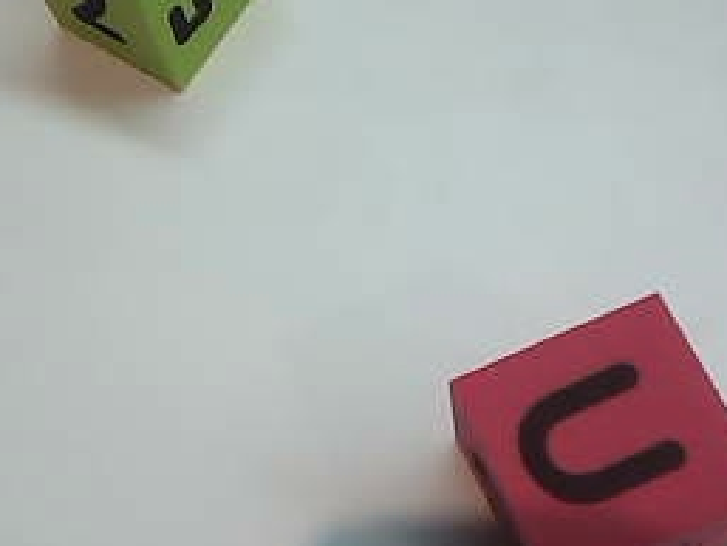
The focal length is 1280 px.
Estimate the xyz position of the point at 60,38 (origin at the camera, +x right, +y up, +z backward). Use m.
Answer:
(-0.094, 0.073, -0.396)

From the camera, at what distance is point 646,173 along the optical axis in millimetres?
358

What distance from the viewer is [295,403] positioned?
1.124 ft

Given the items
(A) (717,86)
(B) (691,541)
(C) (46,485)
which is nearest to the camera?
(B) (691,541)

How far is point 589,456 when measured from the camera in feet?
0.918

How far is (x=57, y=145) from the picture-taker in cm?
38.1

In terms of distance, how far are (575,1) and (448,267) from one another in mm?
88

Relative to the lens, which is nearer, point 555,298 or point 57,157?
point 555,298

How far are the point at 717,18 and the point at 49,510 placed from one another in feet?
0.744

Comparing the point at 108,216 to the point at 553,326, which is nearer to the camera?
the point at 553,326

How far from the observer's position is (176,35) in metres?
0.365

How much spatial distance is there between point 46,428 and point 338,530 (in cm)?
8.6

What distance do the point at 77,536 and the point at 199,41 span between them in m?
0.148

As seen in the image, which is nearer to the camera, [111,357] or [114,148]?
[111,357]

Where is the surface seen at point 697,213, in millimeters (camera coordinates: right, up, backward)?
(86, 15, -352)

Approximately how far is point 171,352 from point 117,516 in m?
0.048

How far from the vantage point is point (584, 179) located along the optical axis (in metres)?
0.359

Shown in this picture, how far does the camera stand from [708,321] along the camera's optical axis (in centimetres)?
34.0

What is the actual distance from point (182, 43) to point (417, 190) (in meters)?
0.080

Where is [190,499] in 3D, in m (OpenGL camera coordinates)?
(-0.045, -0.060, -0.335)

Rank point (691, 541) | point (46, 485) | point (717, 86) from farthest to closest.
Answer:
point (717, 86)
point (46, 485)
point (691, 541)

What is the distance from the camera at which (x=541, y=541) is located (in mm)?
275

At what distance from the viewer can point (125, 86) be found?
38.7 centimetres
